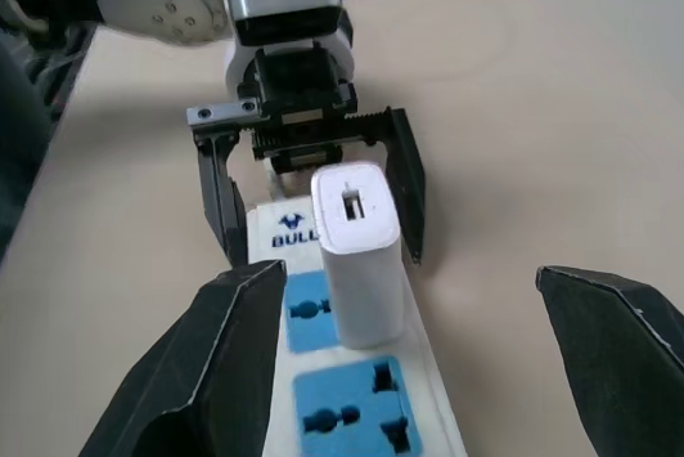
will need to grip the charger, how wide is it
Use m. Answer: 0.022
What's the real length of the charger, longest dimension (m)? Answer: 0.058
